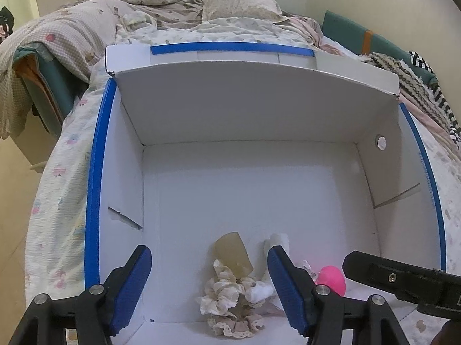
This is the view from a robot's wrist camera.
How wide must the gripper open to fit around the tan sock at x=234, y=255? My estimate is 2.8 cm.
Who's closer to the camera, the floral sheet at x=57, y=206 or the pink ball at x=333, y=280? Pretty sure it's the pink ball.
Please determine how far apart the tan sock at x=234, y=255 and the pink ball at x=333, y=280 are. Around 10.8 cm.
